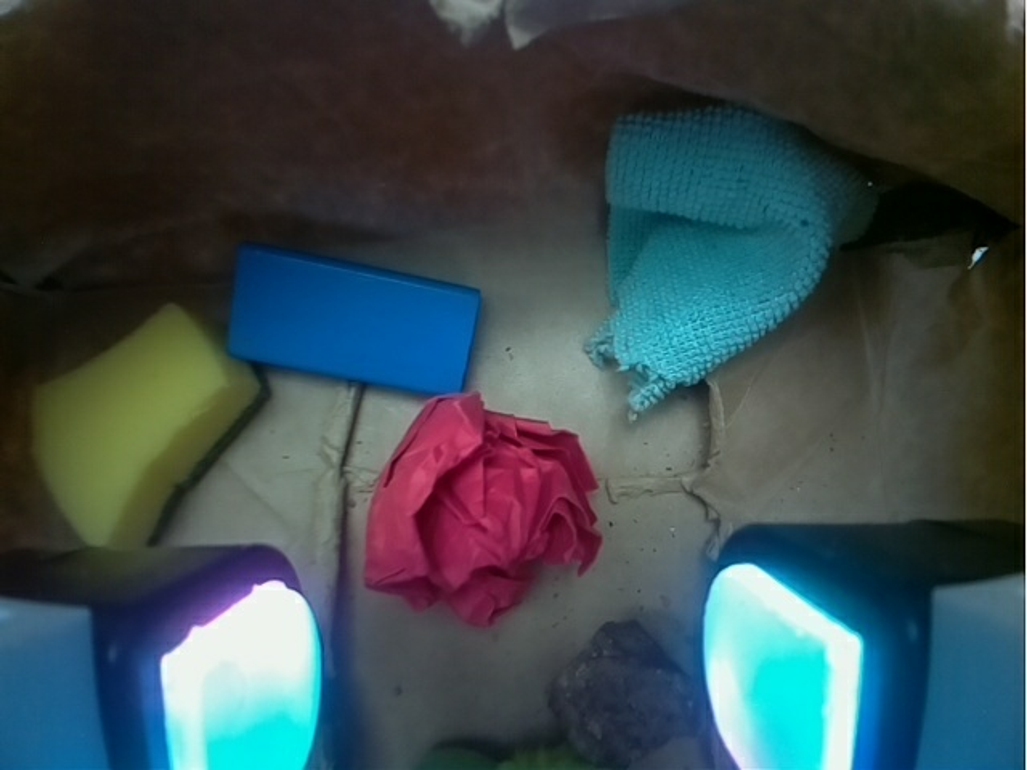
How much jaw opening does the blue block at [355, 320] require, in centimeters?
Around 2.9cm across.
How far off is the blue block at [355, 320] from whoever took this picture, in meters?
Somewhere near 0.132m.
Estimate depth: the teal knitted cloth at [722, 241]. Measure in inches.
It's roughly 5.0in from the lens.
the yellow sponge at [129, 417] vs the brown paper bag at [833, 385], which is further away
The brown paper bag, by depth.
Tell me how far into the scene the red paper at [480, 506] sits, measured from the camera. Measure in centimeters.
About 10.2cm.
